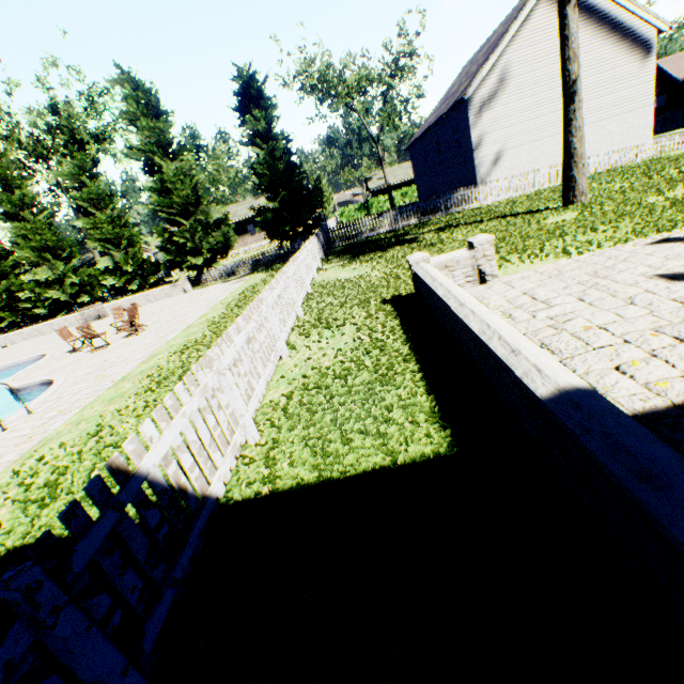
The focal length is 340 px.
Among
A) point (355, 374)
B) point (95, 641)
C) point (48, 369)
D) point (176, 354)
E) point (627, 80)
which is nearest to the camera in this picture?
point (95, 641)

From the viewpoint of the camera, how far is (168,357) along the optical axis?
955 cm

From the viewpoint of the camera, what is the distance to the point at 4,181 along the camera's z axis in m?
22.5

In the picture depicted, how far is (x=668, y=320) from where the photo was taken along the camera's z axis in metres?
4.30

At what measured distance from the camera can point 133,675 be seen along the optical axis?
6.61 ft

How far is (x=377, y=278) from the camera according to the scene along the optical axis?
10.9 meters

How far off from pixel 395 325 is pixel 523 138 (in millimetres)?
20339

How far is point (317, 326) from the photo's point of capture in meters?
8.18

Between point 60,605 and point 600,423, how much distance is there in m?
3.12

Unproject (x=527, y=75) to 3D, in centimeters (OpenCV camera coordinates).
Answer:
(1040, -1496, 1919)

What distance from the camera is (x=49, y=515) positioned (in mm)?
4254

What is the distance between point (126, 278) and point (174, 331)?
15525mm

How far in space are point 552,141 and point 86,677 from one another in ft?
88.4

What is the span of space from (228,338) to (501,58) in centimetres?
2357

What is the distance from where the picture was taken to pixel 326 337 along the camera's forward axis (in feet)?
24.0

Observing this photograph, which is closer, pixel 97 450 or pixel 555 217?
pixel 97 450

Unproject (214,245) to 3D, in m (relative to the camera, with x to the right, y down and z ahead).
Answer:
(-8.96, -6.78, 23.98)

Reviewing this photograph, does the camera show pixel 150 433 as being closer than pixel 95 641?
No

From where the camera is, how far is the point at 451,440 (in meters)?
3.49

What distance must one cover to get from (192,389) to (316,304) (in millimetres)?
6929

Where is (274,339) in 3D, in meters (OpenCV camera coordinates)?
(-1.32, -0.05, 6.64)

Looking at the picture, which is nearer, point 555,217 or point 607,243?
point 607,243

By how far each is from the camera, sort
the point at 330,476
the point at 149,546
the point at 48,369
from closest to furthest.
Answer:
1. the point at 149,546
2. the point at 330,476
3. the point at 48,369
